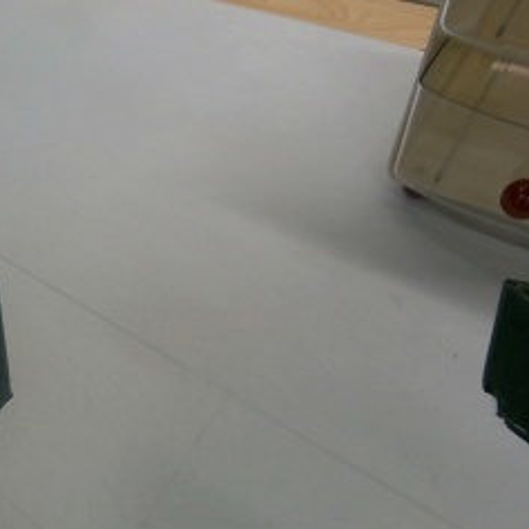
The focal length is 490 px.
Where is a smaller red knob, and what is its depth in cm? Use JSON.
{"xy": [525, 197], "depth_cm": 20.7}
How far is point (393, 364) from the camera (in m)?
0.23
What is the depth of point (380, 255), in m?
0.26
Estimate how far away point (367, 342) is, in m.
0.23
